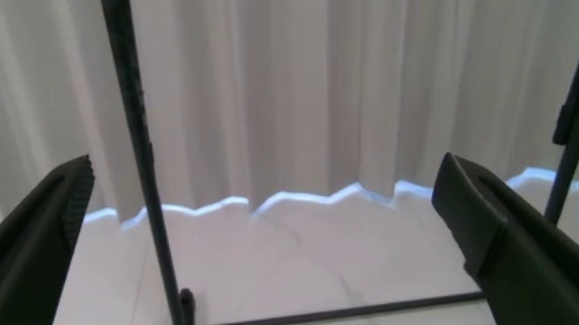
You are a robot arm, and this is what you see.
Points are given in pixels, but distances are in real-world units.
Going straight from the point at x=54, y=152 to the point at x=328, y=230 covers 2.7 ft.
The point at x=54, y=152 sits 4.1 ft from the camera.
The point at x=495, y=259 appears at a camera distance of 0.6 ft.
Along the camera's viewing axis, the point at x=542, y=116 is 4.8 ft out.
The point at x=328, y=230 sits 4.3 ft from the camera.
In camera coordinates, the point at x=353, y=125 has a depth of 4.6 ft.
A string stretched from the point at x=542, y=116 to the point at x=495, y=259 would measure 4.8 ft.
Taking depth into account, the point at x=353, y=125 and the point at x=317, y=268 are 1.5 ft apart.
